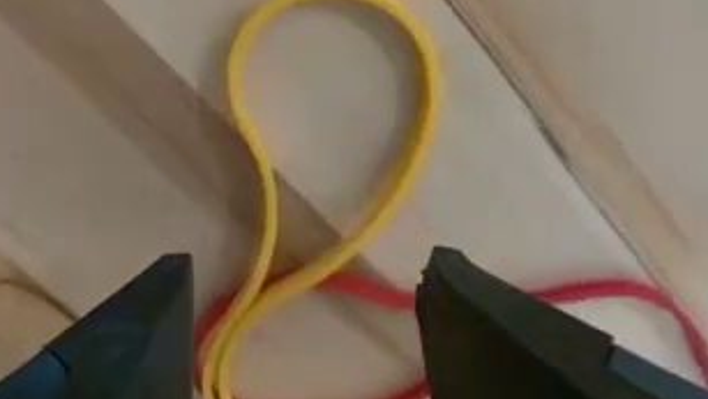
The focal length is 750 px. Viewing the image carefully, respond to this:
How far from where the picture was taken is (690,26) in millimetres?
118

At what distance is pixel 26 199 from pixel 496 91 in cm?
7.6

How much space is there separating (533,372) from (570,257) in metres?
0.067

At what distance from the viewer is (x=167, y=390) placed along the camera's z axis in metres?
0.080

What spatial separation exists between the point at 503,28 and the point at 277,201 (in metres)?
0.043

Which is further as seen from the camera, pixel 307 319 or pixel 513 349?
pixel 307 319

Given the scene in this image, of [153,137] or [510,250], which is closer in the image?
[153,137]

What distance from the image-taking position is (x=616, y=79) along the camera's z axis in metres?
0.121

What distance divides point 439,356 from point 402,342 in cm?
4.5

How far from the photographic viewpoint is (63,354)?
2.71 inches

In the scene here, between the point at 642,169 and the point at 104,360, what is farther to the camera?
the point at 642,169

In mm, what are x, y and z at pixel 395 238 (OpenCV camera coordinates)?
(6, 6, 130)

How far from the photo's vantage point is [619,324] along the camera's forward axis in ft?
0.487

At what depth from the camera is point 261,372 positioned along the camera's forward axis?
5.52 inches

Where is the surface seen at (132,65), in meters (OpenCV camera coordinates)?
(-0.033, -0.020, 0.106)

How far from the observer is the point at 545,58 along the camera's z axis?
0.117 meters

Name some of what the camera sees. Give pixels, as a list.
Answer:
- red band [379, 291]
- yellow rubber band [335, 176]

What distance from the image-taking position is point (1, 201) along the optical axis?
0.113 meters
